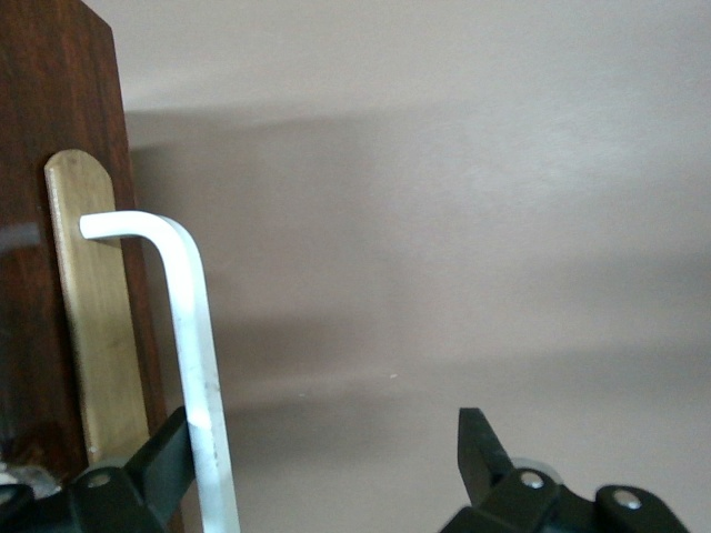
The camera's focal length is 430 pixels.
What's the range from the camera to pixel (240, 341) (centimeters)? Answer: 28.3 cm
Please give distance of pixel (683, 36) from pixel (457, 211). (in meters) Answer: 0.168 m
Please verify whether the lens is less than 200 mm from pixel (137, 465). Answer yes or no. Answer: Yes
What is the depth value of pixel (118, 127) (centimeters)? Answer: 17.3 cm
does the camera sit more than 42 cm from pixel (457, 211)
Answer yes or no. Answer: No
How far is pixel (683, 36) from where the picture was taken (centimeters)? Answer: 25.5 cm
